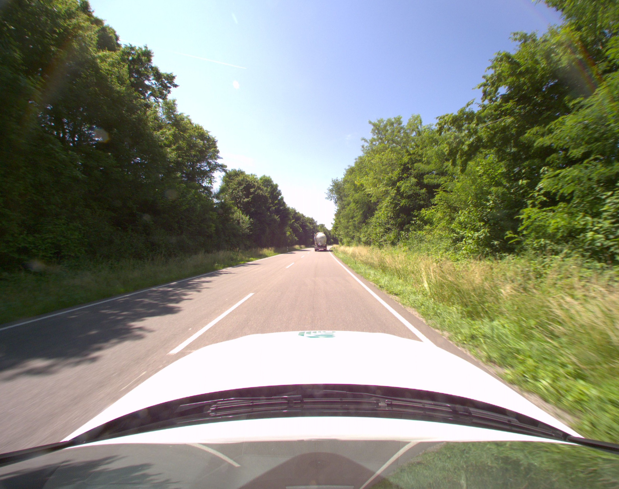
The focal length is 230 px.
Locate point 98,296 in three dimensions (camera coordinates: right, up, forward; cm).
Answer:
(-639, -157, 688)

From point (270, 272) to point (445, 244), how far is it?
900cm

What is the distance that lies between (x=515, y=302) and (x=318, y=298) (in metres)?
4.21

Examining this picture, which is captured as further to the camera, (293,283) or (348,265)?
(348,265)

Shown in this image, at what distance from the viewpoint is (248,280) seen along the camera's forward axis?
32.1ft

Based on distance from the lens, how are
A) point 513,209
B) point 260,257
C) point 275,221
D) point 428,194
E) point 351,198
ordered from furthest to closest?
point 275,221 > point 351,198 > point 260,257 > point 428,194 > point 513,209

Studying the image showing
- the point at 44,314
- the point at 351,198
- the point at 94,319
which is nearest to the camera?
the point at 94,319

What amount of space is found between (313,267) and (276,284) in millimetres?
6705

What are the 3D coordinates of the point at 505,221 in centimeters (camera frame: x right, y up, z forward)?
(652, 71, 788)

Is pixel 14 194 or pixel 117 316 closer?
pixel 117 316

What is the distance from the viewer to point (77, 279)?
828 cm

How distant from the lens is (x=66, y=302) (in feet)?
19.8

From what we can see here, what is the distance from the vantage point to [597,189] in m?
5.89

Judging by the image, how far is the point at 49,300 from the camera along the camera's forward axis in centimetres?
590

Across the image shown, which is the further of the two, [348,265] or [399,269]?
[348,265]

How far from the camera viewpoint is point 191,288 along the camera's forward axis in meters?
8.29

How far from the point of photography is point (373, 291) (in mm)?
7440

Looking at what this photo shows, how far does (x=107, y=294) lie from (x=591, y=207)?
1328 cm

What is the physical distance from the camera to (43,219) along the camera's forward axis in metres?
9.66

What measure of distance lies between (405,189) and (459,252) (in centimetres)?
696

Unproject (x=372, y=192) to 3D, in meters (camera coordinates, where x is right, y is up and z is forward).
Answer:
(5.66, 4.79, 22.16)

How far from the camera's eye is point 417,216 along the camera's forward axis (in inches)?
665

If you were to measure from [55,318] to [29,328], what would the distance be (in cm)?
77
